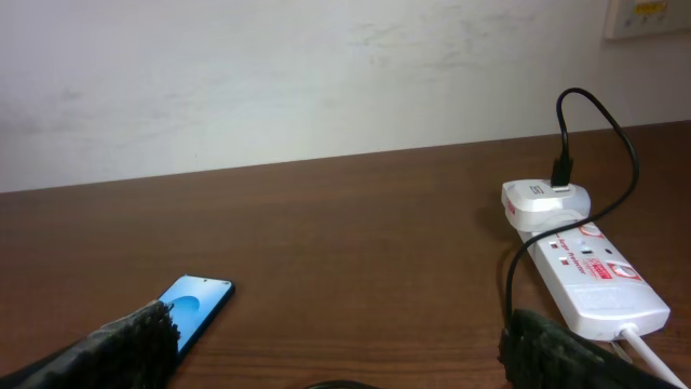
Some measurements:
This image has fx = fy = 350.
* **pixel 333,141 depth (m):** 0.626
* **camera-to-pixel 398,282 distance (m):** 0.343
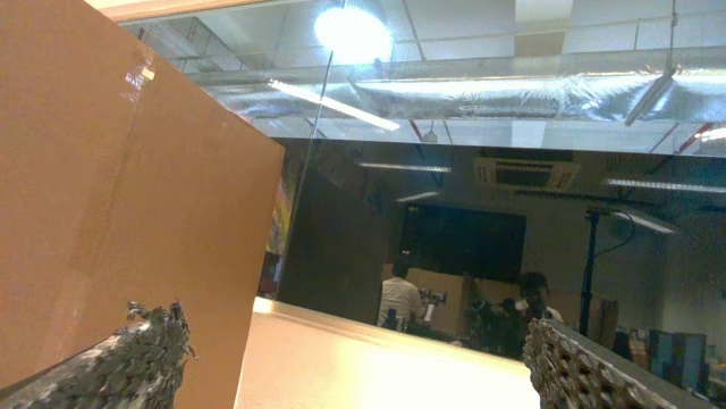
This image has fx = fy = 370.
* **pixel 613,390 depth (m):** 0.074
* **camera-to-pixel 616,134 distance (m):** 2.579
